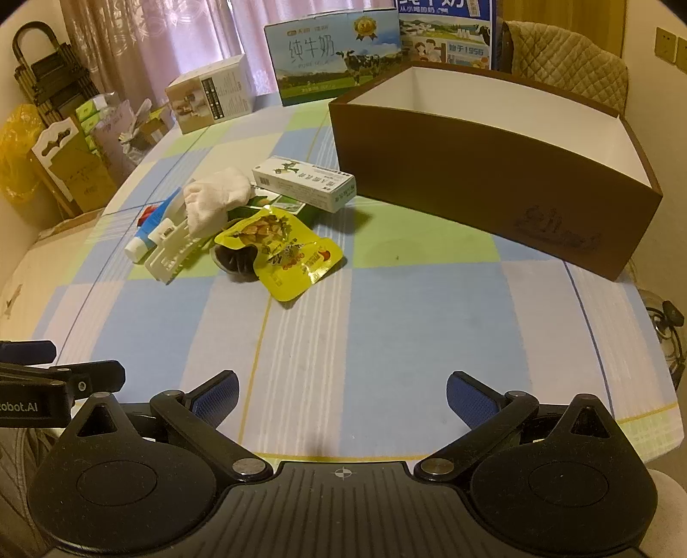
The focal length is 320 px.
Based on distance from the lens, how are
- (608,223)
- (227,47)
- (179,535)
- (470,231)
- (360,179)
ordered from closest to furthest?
(179,535), (608,223), (470,231), (360,179), (227,47)

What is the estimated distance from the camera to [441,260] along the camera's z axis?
299 millimetres

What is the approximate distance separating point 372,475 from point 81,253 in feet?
1.955

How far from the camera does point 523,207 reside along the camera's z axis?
0.872 ft

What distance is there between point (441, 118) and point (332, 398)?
0.253 metres

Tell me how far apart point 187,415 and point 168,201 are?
0.437 meters

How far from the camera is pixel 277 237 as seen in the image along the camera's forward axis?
30.0 centimetres

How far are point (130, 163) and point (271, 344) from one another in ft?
4.485

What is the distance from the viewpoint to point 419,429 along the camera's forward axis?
0.686 ft

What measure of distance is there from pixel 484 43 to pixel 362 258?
562 mm

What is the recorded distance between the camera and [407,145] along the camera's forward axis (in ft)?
0.945

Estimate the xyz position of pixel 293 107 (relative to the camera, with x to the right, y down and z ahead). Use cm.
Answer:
(-10.7, -41.3, 60.9)

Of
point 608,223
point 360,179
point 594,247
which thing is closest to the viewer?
point 608,223

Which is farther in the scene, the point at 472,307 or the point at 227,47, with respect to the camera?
the point at 227,47

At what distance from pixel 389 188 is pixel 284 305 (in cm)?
17.6

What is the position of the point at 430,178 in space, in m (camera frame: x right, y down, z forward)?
(0.089, -0.121, 0.305)

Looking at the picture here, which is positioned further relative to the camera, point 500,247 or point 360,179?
point 360,179

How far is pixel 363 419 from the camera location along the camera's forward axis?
0.220 m

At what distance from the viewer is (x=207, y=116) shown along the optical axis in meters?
0.608

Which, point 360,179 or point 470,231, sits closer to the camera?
point 470,231

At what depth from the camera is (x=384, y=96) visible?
0.379m

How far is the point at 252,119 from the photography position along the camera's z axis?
1.968ft

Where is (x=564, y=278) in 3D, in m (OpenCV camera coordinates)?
(0.220, -0.019, 0.265)
